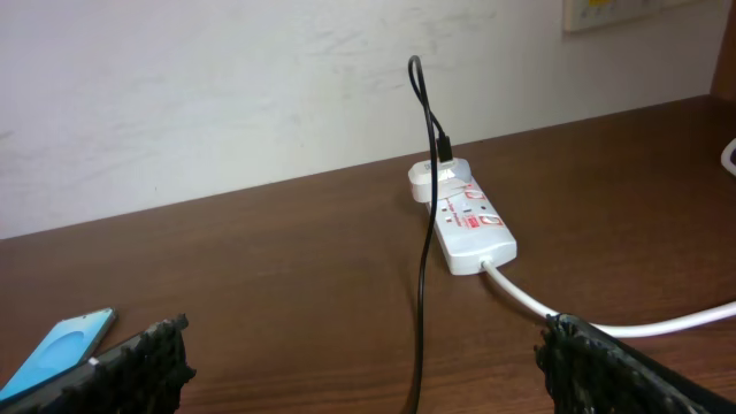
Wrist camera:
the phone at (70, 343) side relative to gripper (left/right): Left.
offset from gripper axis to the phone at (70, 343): Left: 0.296m, then down: 0.208m.
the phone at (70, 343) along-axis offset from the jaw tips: 0.206m.
